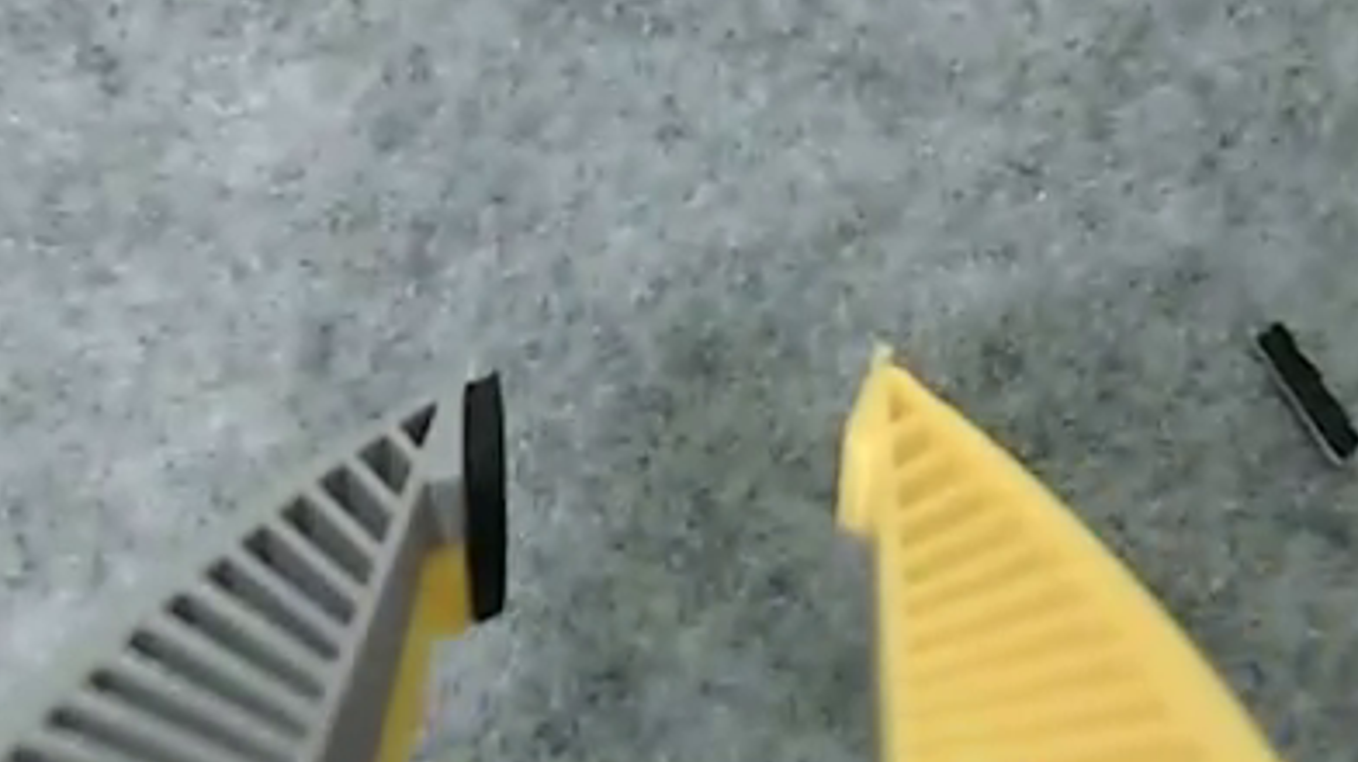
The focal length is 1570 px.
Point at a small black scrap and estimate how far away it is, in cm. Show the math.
Location: (1304, 393)
Opposite edges: (1263, 327), (1349, 456)
Size in the image = √((1349 − 1263)² + (456 − 327)²) = 155 px
Actual size ≈ 1.4 cm
Depth = focal length × actual size ÷ size in the image = 1570 × 1.4 ÷ 155 = 14.2 cm
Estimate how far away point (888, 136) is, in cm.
14.5
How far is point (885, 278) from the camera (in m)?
0.14
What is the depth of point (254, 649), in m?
0.10
